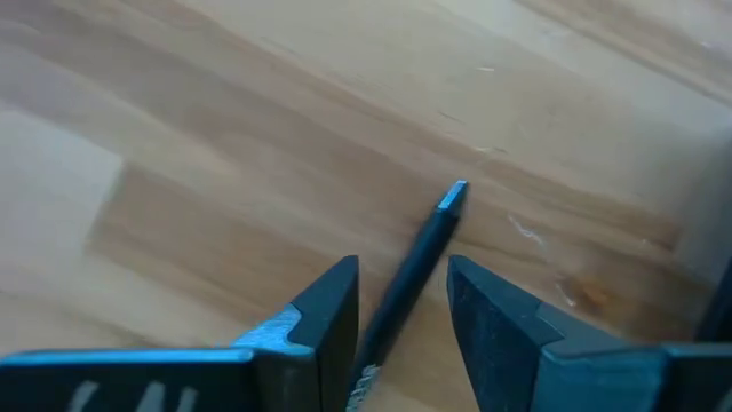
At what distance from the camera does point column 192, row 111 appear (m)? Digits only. 0.119
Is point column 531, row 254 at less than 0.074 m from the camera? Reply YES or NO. NO.
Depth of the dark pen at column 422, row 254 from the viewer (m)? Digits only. 0.114
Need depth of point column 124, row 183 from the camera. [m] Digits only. 0.119
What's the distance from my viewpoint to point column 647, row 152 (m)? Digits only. 0.122
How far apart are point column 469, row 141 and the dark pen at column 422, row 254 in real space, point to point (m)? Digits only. 0.040
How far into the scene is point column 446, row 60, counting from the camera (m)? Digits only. 0.120
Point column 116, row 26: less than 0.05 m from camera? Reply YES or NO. NO.
